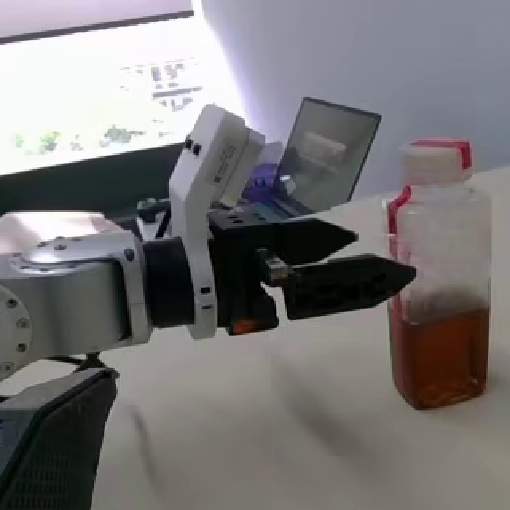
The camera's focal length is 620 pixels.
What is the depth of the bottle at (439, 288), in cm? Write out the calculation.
Actual span ≈ 16.2 cm
Edge pixels: (439, 139), (439, 407)
Span in pixels = 407 − 139 = 268 px
Distance = focal length × actual span ÷ span in pixels = 620 × 16.2 ÷ 268 = 37.5 cm
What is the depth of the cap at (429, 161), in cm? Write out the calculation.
Actual span ≈ 3.9 cm
Edge pixels: (404, 163), (472, 160)
Span in pixels = √((472 − 404)² + (163 − 160)²) = 68 px
Distance = focal length × actual span ÷ span in pixels = 620 × 3.9 ÷ 68 = 35.6 cm
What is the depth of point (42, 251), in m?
0.32
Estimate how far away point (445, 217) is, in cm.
34.8
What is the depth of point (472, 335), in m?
0.38
